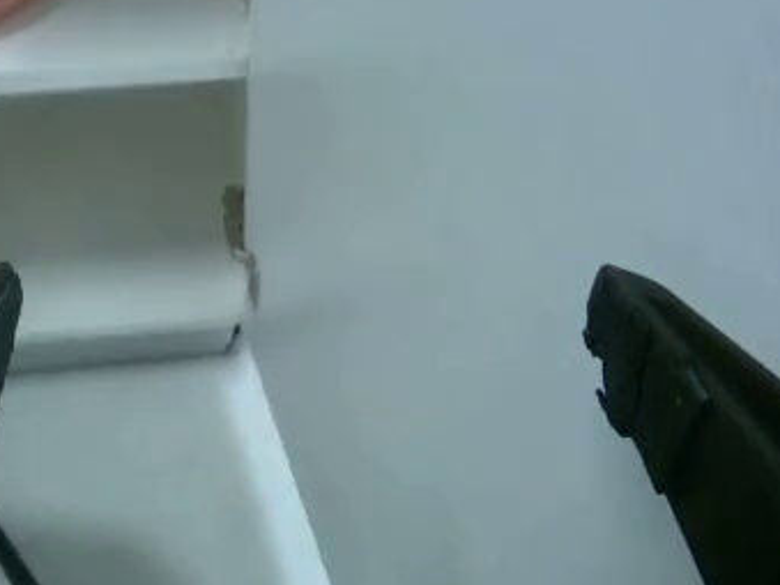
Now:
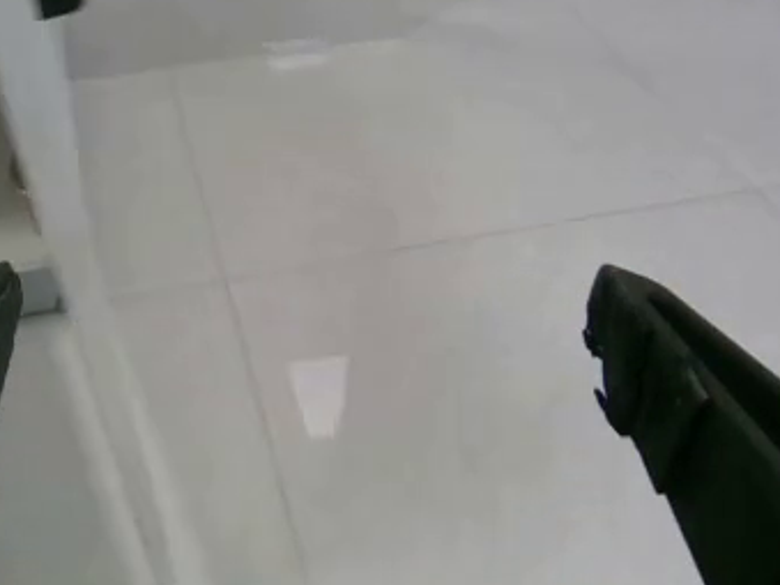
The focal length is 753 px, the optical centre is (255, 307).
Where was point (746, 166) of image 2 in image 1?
out of view
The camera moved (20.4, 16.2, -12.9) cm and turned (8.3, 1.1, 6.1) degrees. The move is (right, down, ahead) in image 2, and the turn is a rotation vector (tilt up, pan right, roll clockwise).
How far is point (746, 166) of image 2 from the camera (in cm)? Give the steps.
In image 1: out of view, so can't triangulate
Depth by eye ≈ 97.2 cm
